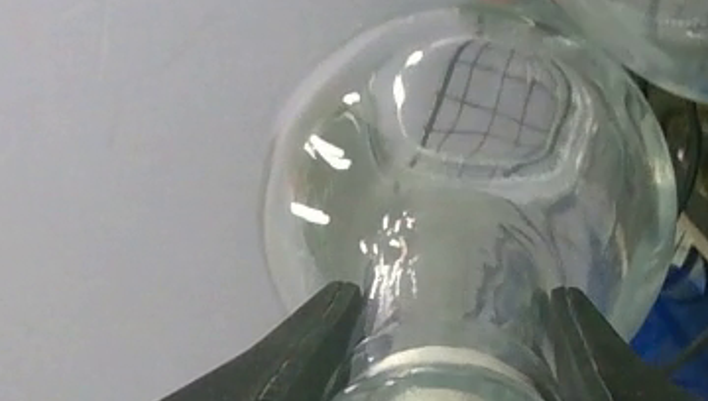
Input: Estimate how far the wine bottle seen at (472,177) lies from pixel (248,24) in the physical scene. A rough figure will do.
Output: Roughly 26 centimeters in a straight line.
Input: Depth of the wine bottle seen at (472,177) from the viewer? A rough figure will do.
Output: About 16 centimeters from the camera.
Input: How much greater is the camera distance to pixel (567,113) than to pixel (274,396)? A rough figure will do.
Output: That's about 7 centimeters.
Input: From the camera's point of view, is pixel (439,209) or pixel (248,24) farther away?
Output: Probably pixel (248,24).
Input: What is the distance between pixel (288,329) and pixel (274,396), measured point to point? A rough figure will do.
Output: Looks like 3 centimeters.
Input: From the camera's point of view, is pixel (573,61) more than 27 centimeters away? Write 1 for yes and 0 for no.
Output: 0
